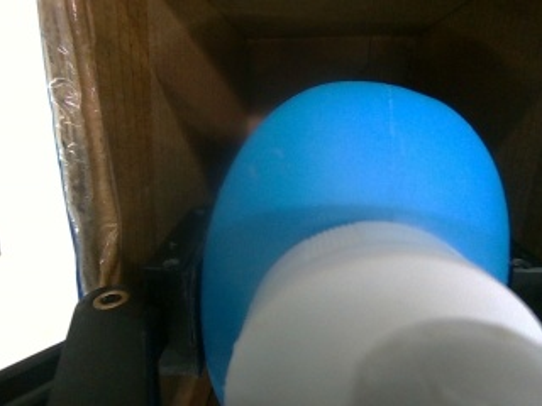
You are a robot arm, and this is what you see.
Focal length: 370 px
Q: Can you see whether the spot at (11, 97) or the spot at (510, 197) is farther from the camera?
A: The spot at (11, 97).
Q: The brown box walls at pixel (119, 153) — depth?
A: 7.4 cm.
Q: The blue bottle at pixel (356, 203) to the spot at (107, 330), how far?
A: 5.2 cm.
